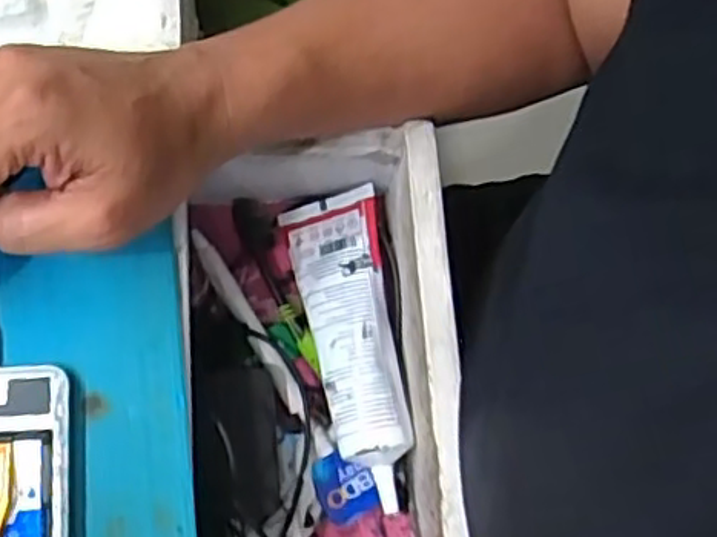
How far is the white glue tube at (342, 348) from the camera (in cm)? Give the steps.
Endpoints: (315, 201), (392, 515)
Real size ≈ 17.0 cm
Size in the image = √((392 − 315)² + (515 − 201)²) = 323 px
Focal length ≈ 880 px
Depth = focal length × real size / size in the image = 880 × 17.0 / 323 = 46.3 cm
